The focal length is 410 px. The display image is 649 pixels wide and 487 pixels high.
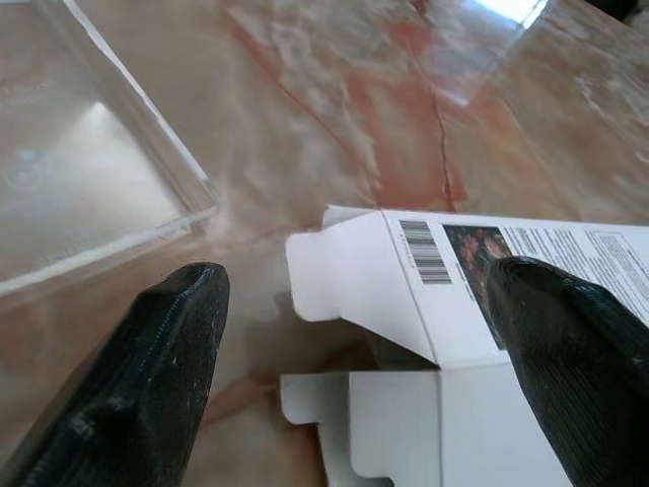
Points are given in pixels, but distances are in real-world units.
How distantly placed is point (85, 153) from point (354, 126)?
131 millimetres

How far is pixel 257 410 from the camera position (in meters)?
0.13

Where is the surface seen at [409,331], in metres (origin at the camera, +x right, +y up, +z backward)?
(0.025, -0.026, -0.122)

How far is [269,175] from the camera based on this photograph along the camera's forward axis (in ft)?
0.60

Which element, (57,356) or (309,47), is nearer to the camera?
(57,356)

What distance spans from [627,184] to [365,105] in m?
0.22

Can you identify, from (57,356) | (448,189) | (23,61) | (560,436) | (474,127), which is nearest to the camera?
(560,436)

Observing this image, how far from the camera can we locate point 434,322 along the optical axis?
0.13 m

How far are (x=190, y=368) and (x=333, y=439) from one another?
0.07 meters

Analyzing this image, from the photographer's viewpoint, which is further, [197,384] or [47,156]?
[47,156]

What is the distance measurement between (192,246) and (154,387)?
0.10 meters

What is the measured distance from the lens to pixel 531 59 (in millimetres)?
386

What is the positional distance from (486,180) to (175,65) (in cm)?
18.0

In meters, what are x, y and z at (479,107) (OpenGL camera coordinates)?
(0.110, 0.096, -0.291)

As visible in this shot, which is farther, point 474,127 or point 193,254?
point 474,127

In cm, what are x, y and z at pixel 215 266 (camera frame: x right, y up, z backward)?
(-2.6, -0.6, -9.8)

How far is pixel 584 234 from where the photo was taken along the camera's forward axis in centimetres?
18.5

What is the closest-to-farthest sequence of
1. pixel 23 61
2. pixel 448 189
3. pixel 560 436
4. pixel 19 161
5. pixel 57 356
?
pixel 560 436, pixel 57 356, pixel 19 161, pixel 23 61, pixel 448 189

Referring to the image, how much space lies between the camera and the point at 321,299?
0.12m

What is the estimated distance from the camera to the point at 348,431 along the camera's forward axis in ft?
0.39

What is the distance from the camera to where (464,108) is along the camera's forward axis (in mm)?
283

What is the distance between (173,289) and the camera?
7.9 centimetres

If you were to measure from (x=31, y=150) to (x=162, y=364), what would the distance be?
0.13m
